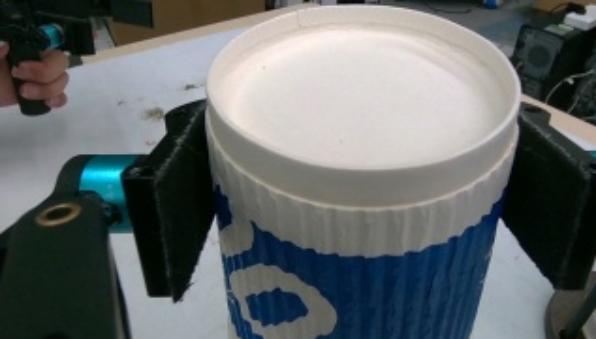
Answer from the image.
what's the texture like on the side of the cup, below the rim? it's ribbed, with ridges running up and down.
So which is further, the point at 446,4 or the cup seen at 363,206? point at 446,4
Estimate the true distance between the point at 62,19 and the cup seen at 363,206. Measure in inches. 11.3
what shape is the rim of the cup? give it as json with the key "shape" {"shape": "round"}
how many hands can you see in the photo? there's one hand, over at the left edge.
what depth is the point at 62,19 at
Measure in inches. 10.8
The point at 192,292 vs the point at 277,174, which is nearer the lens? point at 277,174
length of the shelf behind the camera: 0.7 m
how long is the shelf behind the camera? 0.7 m
